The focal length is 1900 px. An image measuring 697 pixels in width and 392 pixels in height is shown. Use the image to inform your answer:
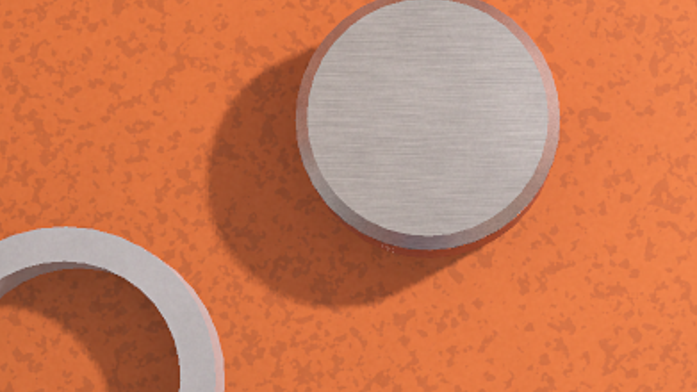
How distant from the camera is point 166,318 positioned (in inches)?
24.16

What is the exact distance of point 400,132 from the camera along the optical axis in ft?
1.989

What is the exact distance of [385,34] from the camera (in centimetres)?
61.0

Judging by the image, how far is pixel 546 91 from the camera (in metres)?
0.606

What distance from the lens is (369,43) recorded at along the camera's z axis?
0.610m

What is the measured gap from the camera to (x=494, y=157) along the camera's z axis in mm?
603

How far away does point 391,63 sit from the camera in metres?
0.609
